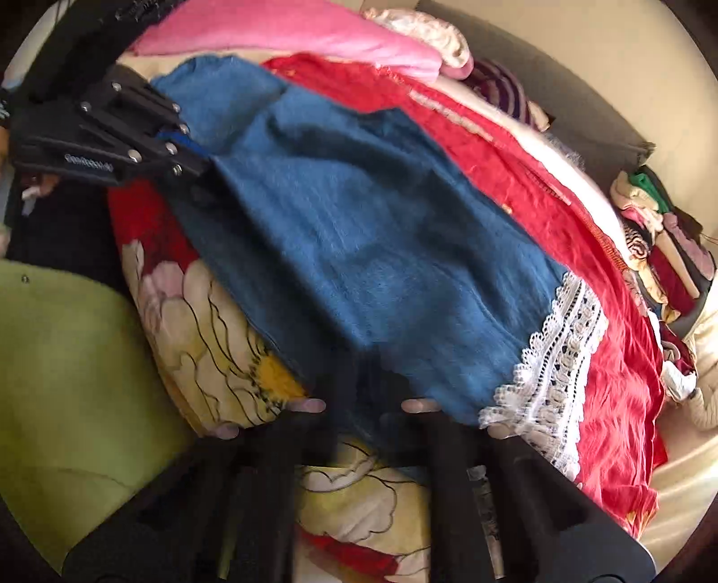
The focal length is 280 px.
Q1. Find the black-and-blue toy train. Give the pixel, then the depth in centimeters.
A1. I don't see the black-and-blue toy train anywhere in the frame.

